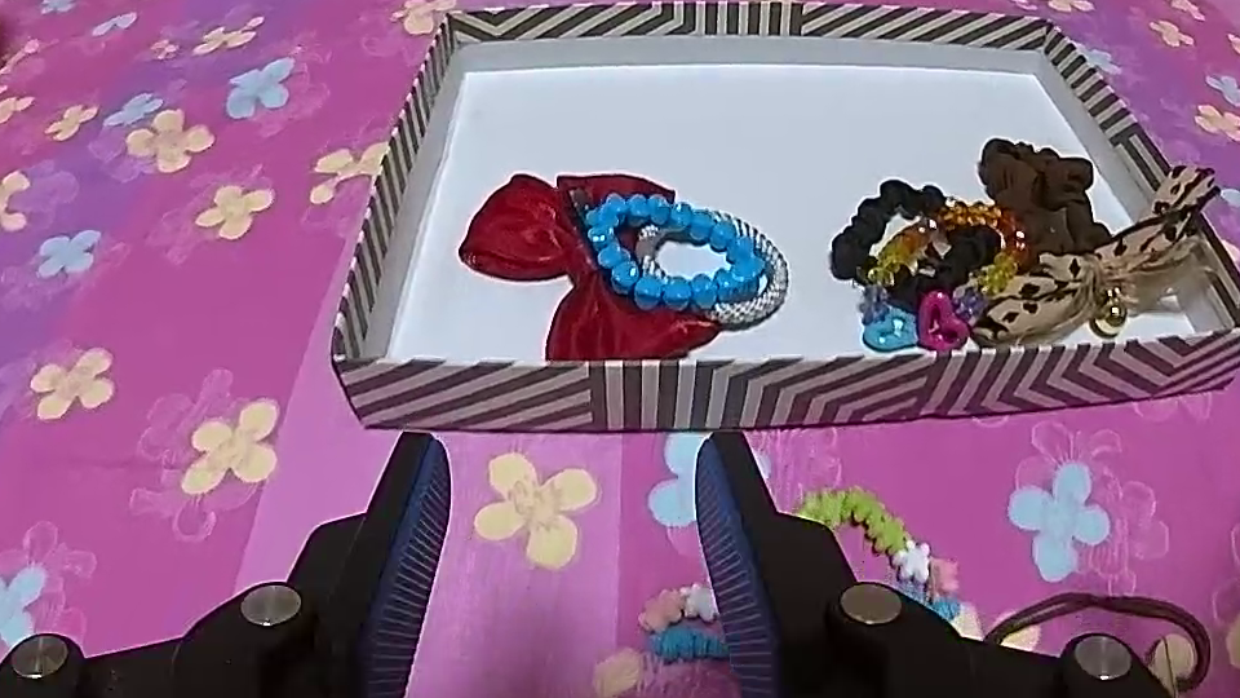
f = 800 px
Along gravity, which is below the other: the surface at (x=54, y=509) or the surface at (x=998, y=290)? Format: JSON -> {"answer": "surface at (x=54, y=509)"}
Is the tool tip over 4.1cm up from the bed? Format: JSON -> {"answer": true}
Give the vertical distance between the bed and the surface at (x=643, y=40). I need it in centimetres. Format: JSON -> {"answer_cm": 1.7}
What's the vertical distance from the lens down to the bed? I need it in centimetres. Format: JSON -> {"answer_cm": 20.7}
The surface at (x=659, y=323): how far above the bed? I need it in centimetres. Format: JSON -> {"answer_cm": 1.6}
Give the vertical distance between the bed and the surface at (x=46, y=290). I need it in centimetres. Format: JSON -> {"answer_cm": 0.0}
